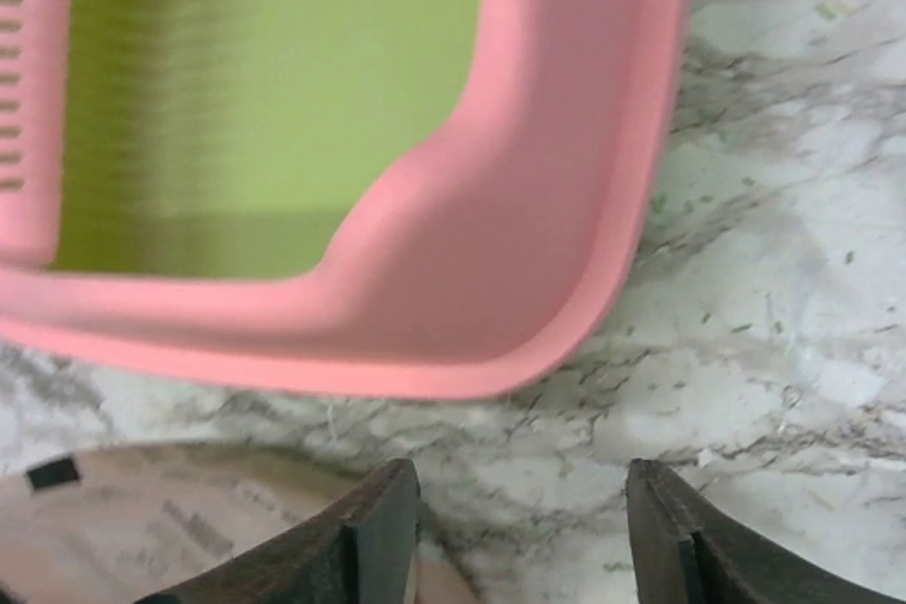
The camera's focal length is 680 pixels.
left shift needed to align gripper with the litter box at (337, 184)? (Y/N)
Y.
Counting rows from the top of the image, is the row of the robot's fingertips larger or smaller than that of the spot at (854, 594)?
Smaller.
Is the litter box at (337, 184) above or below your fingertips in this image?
Above.
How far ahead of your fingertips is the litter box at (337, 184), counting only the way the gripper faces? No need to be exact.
Approx. 23 centimeters.
